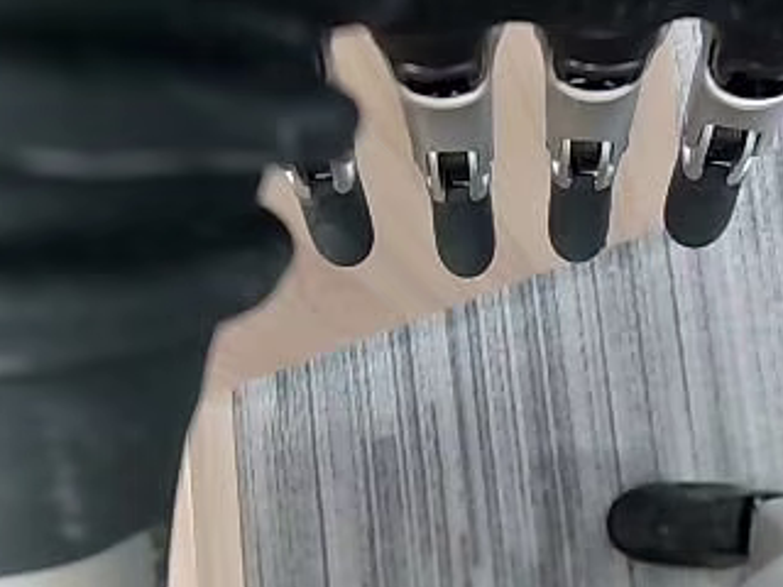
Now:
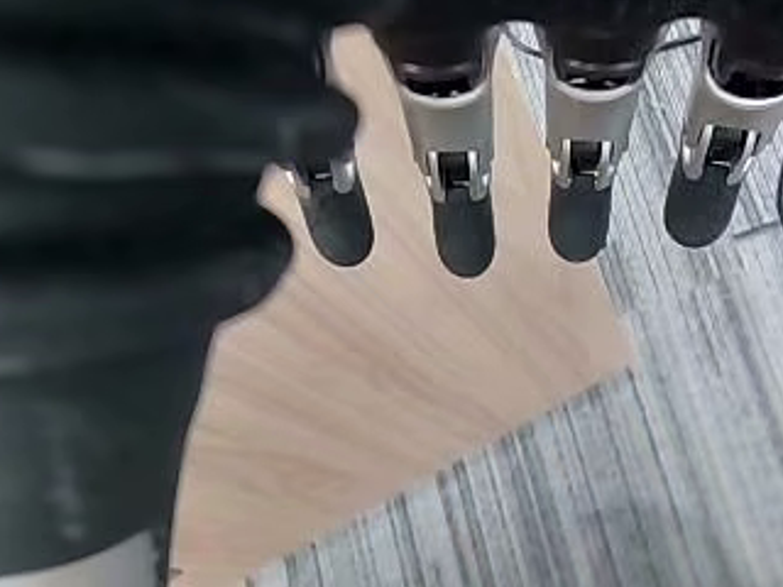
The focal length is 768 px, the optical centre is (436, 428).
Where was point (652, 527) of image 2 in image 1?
[659, 400]
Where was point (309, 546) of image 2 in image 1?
[303, 367]
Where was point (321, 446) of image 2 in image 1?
hidden
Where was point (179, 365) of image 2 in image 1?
on the gripper
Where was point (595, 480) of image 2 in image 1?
[610, 344]
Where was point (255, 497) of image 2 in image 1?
hidden
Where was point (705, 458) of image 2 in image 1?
[727, 339]
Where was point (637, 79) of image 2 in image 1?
on the gripper
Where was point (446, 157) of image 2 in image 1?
on the gripper
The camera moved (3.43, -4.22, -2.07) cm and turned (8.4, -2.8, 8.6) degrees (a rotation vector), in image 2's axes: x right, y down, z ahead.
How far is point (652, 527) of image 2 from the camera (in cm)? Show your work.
Same point in image 1: (659, 400)
Lens distortion: small
With the camera's turn undone = (659, 400) rotated by (-8.4, 2.8, -8.6) degrees = (702, 476)
Parallax in y = 476 - 527 = -51 px
Pixels from centre = 476 - 428 = 48 px
Depth = (focal length × move down - pixels from centre × move ahead) / parallax = (768 × (-4.22) - 48 × (-2.07)) / (-51) = (-3240.96 - (-99.36)) / (-51) = -3141.6 / (-51) = 61.6 cm
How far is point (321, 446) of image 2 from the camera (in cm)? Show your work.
Same point in image 1: hidden, so can't triangulate
Estimated depth ≈ 53.4 cm
